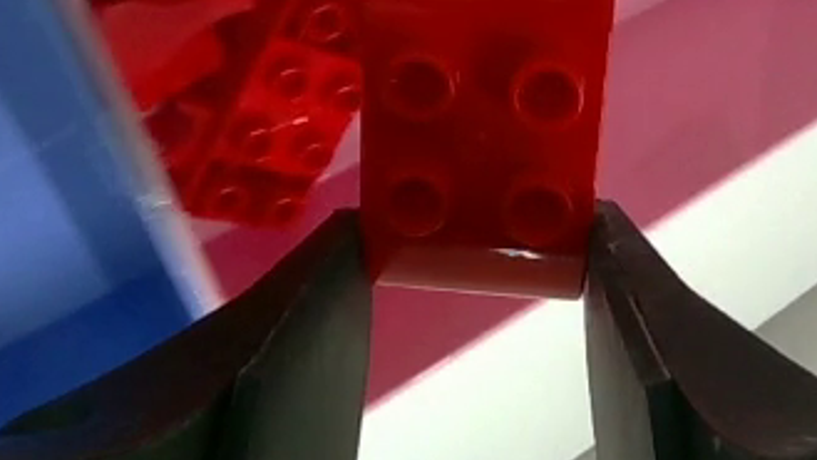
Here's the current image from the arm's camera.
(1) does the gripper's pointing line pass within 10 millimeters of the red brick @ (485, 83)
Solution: no
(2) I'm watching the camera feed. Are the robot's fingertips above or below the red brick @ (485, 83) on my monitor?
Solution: below
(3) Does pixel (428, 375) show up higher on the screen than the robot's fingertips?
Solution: no
